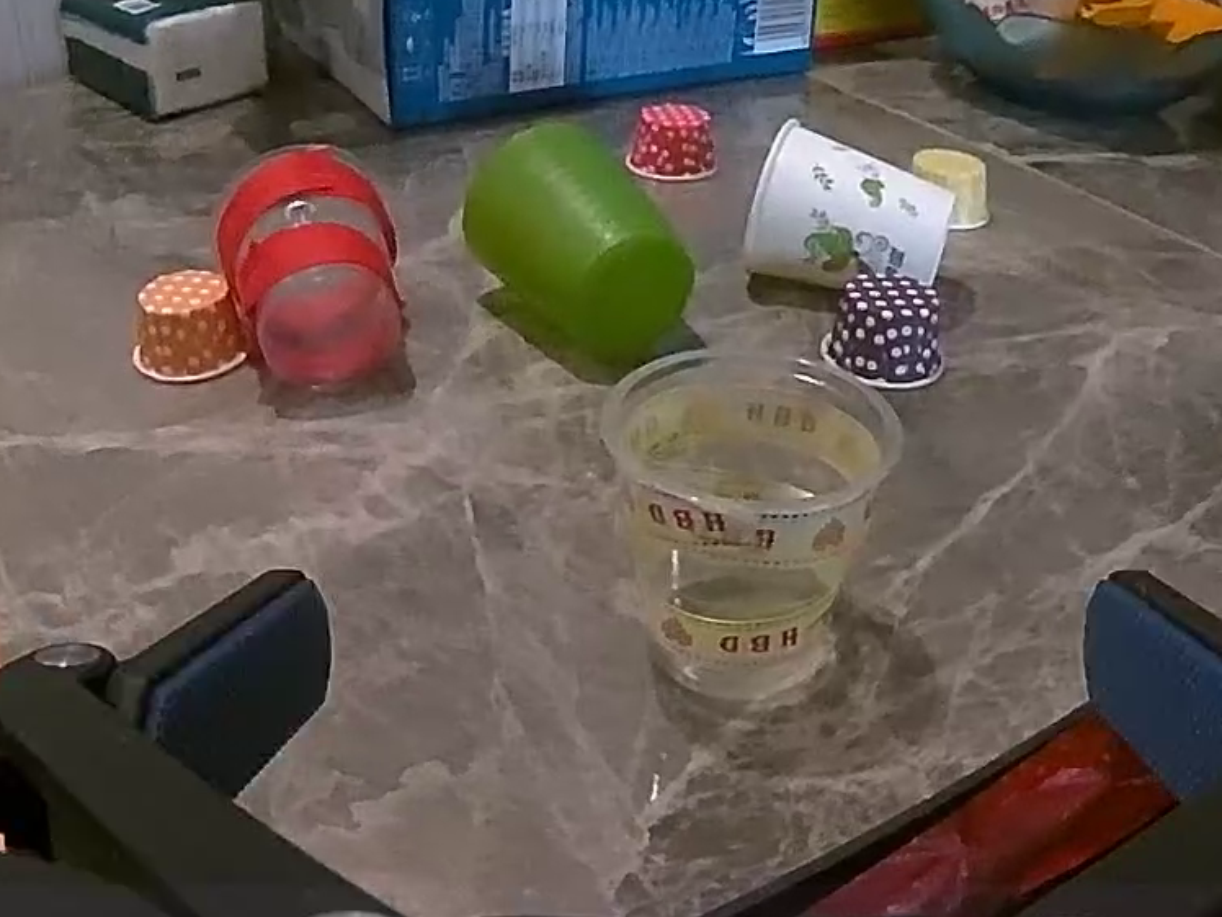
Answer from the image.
Question: What's the actual width across the green cup seen at 562,226 in centimetres? No need to be exact. Return JSON.
Answer: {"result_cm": 6}

Question: Determine the length of the green cup seen at 562,226. (in centimetres) No need to be exact. Return JSON.
Answer: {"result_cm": 10}

Question: narrower than 20 cm, the white paper cup seen at 827,203? Return JSON.
Answer: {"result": true}

Question: Looking at this photo, what's the depth of the white paper cup seen at 827,203 in centimetres? No need to be exact. Return JSON.
Answer: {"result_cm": 50}

